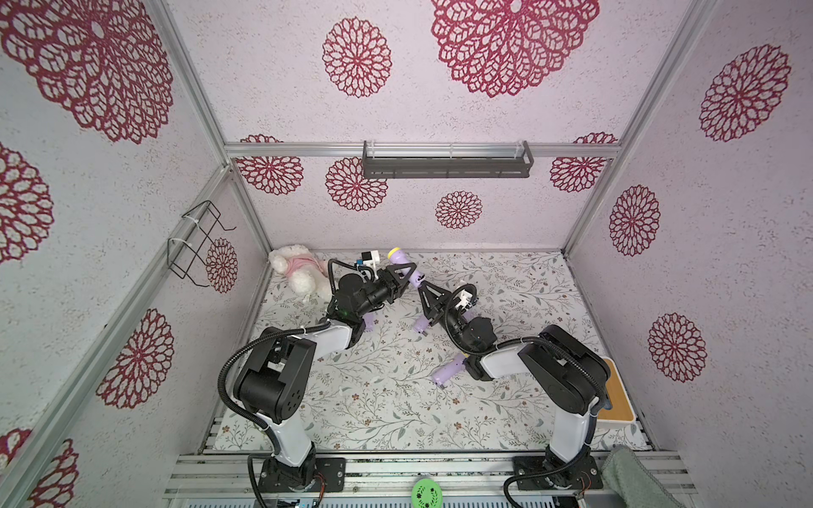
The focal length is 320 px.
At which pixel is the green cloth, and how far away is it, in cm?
(637, 487), 71.3 cm
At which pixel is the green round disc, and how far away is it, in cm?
(426, 492), 69.2 cm
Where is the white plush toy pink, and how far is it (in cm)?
(308, 274), 93.3 cm
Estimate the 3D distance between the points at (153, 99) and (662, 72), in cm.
120.8
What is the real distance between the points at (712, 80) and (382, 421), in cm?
110.4
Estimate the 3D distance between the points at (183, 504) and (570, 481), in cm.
86.0
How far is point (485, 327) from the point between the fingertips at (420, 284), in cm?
20.8
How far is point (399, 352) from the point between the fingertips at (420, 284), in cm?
25.7
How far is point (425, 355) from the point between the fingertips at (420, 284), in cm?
25.9
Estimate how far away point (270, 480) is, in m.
0.746
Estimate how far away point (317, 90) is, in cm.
83.0
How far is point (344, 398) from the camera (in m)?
0.872
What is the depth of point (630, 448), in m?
0.788
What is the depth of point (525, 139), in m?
0.931
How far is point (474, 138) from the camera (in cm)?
94.0
